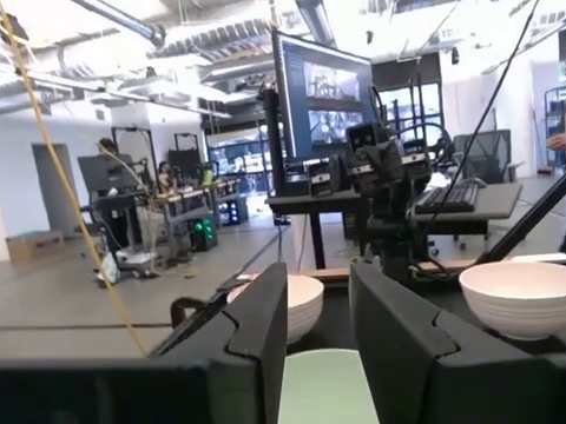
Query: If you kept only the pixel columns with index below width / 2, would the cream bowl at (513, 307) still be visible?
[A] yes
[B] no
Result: B
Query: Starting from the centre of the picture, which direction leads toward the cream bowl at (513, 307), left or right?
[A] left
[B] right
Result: B
